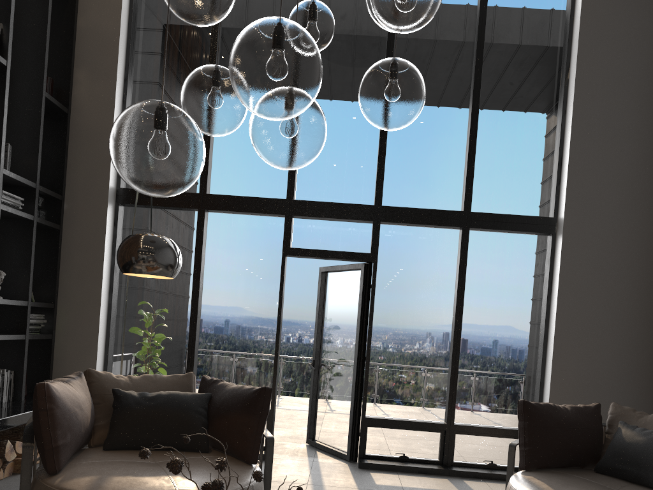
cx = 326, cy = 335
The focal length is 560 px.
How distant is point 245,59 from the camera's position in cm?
133

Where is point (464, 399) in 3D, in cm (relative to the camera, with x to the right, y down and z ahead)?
(136, 63, 548)

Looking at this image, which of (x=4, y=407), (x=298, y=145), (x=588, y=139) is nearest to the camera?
(x=298, y=145)

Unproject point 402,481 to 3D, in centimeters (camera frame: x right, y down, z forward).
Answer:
(67, 128, 493)

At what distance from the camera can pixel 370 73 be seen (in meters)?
1.90

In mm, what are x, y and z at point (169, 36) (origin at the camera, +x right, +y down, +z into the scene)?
(-1556, -2973, 5548)

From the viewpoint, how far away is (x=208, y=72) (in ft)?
6.24

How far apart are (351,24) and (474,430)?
13.6 feet

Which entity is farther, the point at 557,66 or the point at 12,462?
the point at 557,66

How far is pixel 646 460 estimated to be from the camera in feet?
12.0

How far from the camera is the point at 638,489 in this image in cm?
362

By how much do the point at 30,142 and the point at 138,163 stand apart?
427 centimetres

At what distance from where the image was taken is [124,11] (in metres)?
5.34

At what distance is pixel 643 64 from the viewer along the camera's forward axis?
5.12 metres

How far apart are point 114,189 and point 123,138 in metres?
4.49

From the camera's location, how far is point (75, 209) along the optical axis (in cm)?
533

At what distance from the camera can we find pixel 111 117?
530 cm

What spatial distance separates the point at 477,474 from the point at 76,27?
5681mm

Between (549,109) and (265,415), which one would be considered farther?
(549,109)

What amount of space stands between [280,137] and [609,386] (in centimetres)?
461

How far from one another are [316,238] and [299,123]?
3924mm

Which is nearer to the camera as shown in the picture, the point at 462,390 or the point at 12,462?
the point at 12,462

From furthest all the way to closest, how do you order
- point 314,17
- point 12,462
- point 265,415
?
point 12,462, point 265,415, point 314,17
